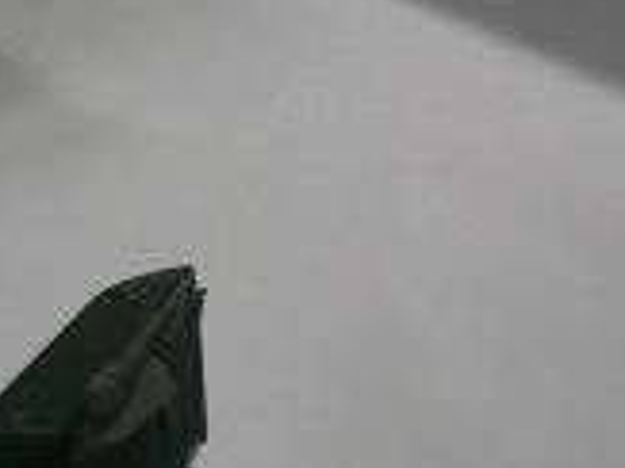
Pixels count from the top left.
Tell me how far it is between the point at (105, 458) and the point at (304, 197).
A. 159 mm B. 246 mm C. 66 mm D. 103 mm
A. 159 mm

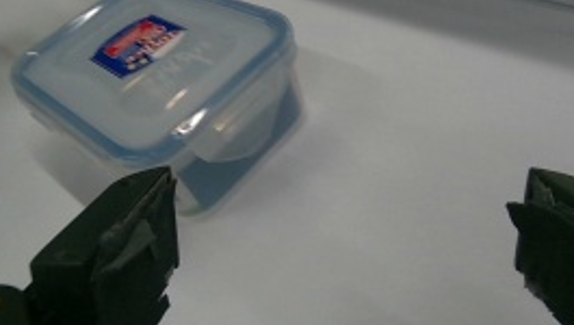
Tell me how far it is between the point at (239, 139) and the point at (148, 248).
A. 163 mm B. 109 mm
B. 109 mm

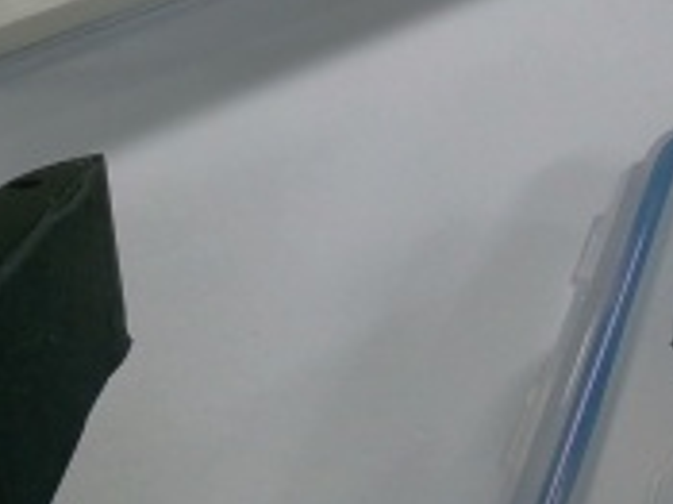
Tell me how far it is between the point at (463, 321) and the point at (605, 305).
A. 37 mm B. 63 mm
A. 37 mm

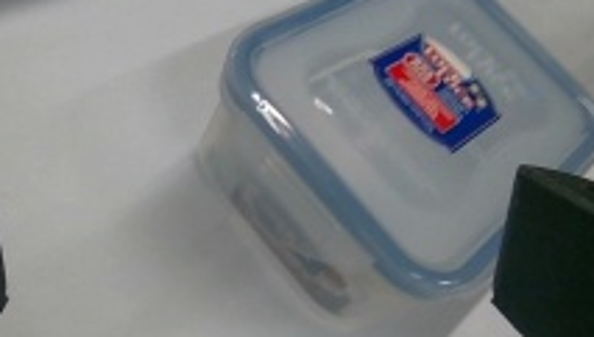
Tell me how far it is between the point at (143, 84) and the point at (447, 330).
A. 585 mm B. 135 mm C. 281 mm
B. 135 mm

